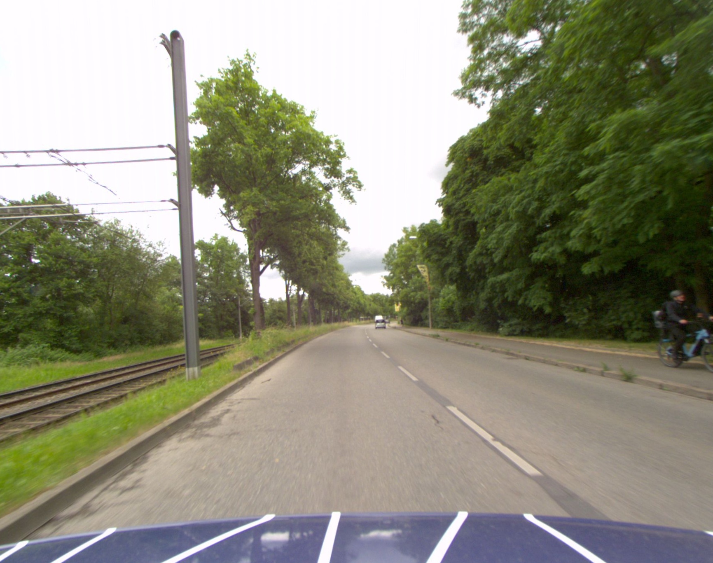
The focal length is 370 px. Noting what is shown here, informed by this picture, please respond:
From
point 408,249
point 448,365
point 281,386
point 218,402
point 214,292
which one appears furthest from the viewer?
point 408,249

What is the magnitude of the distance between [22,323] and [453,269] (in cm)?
2737

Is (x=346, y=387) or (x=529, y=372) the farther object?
(x=529, y=372)

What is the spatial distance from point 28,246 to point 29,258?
7.01 ft

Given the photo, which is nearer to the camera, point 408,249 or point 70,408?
point 70,408

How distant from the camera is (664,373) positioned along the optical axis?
9.42m

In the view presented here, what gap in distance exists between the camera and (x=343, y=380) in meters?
10.4

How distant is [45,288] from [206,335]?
1007 inches

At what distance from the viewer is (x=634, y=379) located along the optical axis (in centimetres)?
824

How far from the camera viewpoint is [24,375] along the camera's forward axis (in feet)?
54.6

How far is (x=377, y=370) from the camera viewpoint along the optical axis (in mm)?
13166

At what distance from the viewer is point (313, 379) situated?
1101cm

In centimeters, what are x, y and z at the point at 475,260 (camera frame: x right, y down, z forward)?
(739, -126, 2431)

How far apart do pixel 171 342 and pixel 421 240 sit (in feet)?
91.7

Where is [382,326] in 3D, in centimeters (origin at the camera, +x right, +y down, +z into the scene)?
(442, 788, 6491)

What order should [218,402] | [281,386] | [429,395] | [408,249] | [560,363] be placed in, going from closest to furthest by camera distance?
1. [218,402]
2. [429,395]
3. [281,386]
4. [560,363]
5. [408,249]

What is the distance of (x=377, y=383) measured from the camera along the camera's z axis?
1024cm

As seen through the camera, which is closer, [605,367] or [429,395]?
[429,395]

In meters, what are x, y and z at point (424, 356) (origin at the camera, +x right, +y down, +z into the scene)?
(3.09, 3.49, 17.17)

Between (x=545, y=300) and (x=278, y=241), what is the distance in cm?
1771

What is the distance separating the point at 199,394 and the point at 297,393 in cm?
226

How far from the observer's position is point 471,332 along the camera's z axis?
105ft

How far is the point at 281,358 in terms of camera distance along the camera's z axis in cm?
1589
